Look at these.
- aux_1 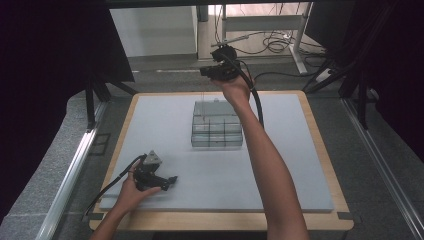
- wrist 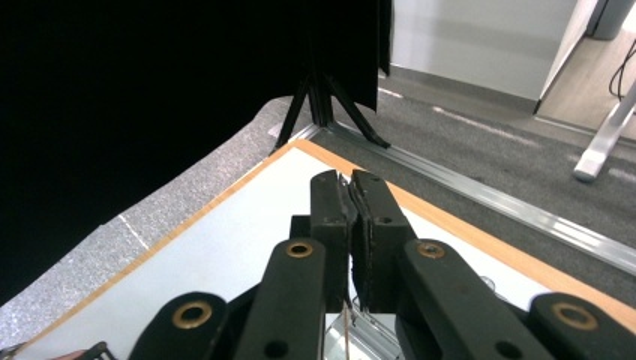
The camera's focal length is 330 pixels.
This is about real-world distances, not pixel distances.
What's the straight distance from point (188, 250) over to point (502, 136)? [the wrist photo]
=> That's roughly 1.41 m.
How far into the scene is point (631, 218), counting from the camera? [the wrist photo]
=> 1.08 m from the camera.
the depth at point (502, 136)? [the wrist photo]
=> Estimated at 1.42 m.
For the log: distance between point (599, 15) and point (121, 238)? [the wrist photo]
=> Approximately 2.53 m.
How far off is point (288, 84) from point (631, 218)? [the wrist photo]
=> Around 1.42 m, point to point.
